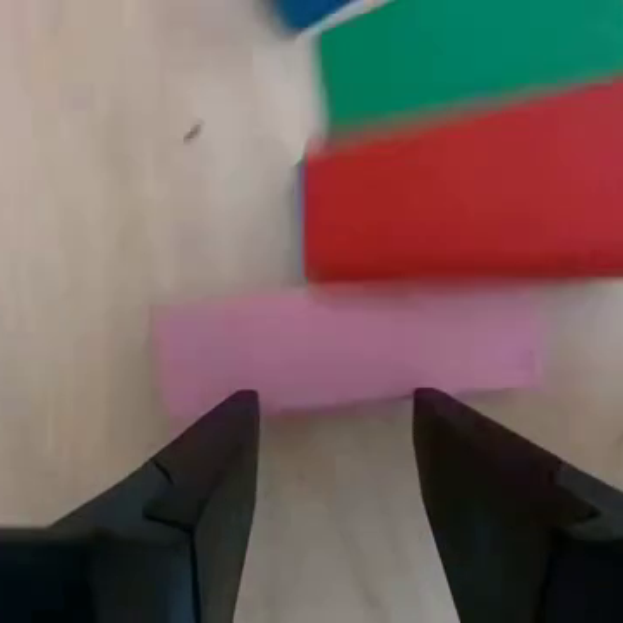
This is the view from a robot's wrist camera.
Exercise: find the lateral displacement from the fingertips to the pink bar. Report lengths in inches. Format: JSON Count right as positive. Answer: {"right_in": 0.1}
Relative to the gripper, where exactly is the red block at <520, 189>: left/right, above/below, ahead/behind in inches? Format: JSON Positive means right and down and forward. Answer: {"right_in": 1.2, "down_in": -1.7, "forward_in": 0.1}
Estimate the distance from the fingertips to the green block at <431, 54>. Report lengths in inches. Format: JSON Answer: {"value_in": 3.0}
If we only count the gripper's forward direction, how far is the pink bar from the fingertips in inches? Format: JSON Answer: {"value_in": 0.6}
